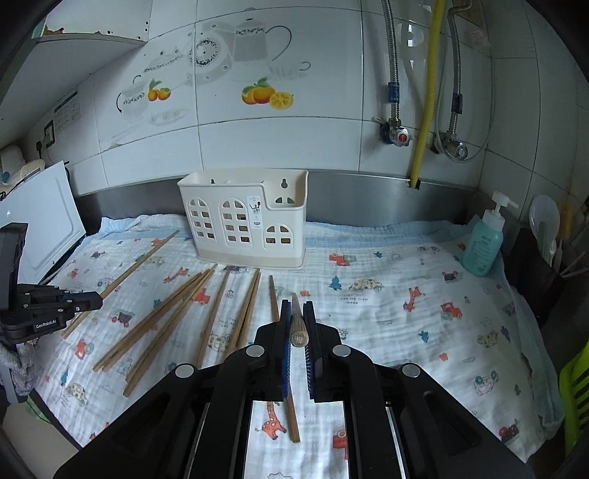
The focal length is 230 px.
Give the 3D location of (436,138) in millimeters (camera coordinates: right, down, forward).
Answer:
(290, -227, 351)

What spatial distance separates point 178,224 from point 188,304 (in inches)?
9.65

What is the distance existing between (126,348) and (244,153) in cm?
40.7

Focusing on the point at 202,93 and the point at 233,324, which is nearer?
the point at 233,324

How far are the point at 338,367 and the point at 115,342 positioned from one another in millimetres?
323

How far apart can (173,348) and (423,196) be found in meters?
0.525

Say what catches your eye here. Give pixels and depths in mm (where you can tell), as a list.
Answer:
- teal soap bottle [483, 240]: 298 mm
- holder [244, 217]: 313 mm
- white board [40, 217]

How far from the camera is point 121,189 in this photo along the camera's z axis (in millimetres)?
450

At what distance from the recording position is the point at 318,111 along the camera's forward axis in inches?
14.55

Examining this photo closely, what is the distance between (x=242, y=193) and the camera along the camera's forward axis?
28.9 centimetres

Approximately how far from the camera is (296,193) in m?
0.341

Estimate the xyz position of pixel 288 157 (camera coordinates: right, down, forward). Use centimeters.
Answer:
(-1.1, -18.6, 42.8)

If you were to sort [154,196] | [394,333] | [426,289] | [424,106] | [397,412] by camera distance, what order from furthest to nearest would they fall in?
[154,196] > [424,106] > [426,289] > [394,333] > [397,412]

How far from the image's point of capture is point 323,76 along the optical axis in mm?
327

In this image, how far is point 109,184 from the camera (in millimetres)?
461

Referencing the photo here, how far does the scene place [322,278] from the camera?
1.116 ft

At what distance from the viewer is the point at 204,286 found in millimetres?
325

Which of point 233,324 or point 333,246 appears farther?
point 333,246
